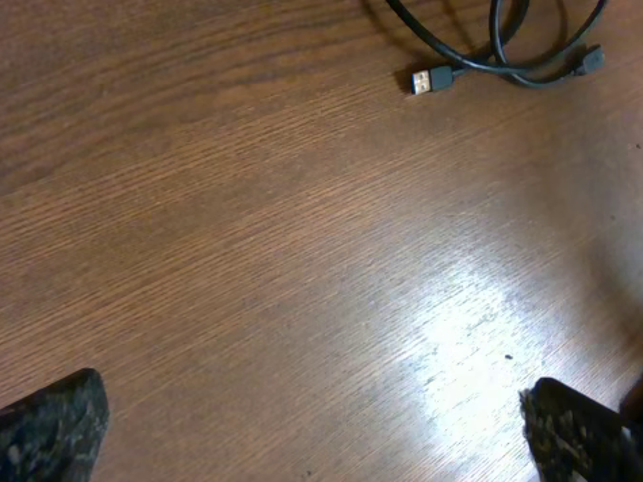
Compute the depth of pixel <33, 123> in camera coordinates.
That's 0.192 m.

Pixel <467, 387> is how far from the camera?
Maybe 0.277 m.

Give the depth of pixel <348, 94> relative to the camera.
About 0.250 m from the camera.

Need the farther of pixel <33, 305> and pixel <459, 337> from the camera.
Pixel <459, 337> is the more distant one.

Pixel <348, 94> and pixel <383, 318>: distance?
The distance is about 0.131 m.

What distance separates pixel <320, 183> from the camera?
I'd estimate 0.242 m.

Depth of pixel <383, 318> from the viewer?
It's roughly 0.255 m from the lens.

